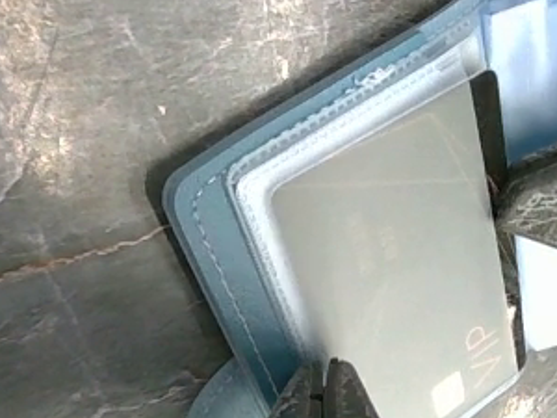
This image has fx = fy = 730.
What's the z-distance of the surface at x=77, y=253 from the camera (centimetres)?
11.6 cm
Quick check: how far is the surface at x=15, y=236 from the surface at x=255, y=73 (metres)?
0.047 m
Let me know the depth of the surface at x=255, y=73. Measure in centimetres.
12.6 cm
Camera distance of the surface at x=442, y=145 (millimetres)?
146 mm
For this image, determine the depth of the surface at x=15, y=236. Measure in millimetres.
110 mm
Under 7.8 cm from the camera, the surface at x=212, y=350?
no
